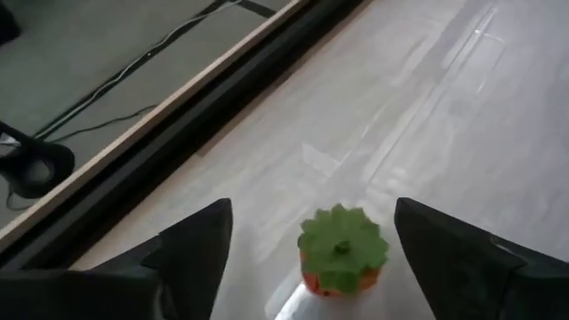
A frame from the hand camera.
whether pixel (84, 180) is farther from the viewer than pixel (214, 286)
=> Yes.
whether the dark frame rail at (178, 152) is farther from the viewer than pixel (4, 104)
=> No.
whether pixel (255, 299) is farther from the viewer than pixel (250, 164)
=> No.
Say the depth of pixel (153, 125).
=> 5.9 inches.
What is the depth value of pixel (50, 266)?
=> 5.0 inches.
